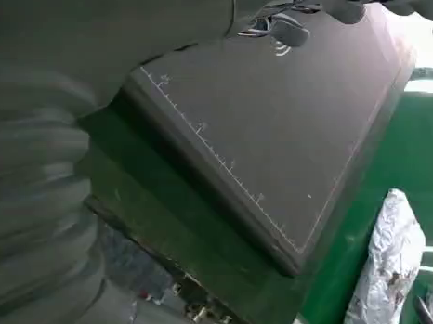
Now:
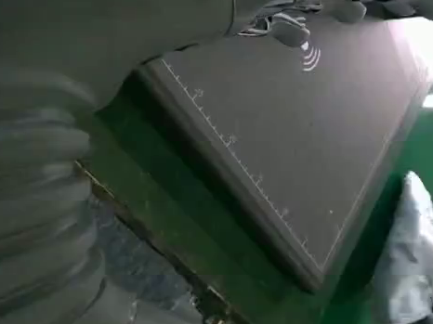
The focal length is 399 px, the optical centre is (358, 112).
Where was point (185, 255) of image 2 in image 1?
[160, 243]
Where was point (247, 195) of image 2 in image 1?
[220, 182]
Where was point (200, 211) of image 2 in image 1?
[173, 199]
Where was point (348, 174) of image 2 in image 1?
[327, 159]
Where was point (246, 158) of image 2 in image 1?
[218, 145]
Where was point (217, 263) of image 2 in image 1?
[194, 250]
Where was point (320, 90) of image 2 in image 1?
[294, 76]
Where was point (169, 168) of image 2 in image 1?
[139, 157]
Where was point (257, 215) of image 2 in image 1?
[232, 202]
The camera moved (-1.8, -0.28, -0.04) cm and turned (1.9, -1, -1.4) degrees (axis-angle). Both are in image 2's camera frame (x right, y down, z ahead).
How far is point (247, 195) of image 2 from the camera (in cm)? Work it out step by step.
Same point in image 1: (220, 182)
Lens distortion: small
With the camera's turn undone = (220, 182) rotated by (-1.9, 1, 1.4) degrees = (225, 192)
Parallax in x = 225 - 247 = -22 px
Pixels from centre = 225 - 358 = -133 px
Depth = (focal length * move right - pixels from centre * move ahead) / parallax = (399 * (-1.8) - (-133) * (-0.04)) / (-22) = (-718.2 - 5.32) / (-22) = -723.52 / (-22) = 32.9 cm
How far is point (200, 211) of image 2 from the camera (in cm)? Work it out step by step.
Same point in image 1: (173, 199)
Lens distortion: small
With the camera's turn undone = (173, 199) rotated by (-1.9, 1, 1.4) degrees = (178, 208)
Parallax in x = 178 - 200 = -22 px
Pixels from centre = 178 - 358 = -180 px
Depth = (focal length * move right - pixels from centre * move ahead) / parallax = (399 * (-1.8) - (-180) * (-0.04)) / (-22) = (-718.2 - 7.2) / (-22) = -725.4 / (-22) = 33.0 cm
